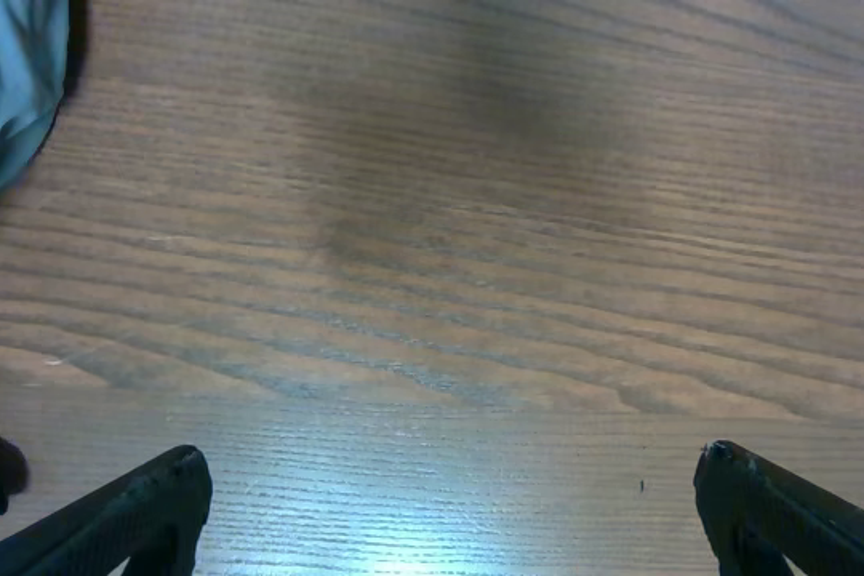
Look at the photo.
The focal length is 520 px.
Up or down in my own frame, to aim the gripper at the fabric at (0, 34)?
In the end effector's frame, pointing straight at the fabric at (0, 34) requires the gripper to move up.
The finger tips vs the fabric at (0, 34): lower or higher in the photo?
In the photo, the finger tips appear lower than the fabric at (0, 34).
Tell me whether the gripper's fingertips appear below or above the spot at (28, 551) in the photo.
The gripper's fingertips appear above the spot at (28, 551) in the photo.
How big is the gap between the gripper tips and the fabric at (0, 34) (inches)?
Straight-line range from the fingertips to the fabric at (0, 34): 9.7 in.
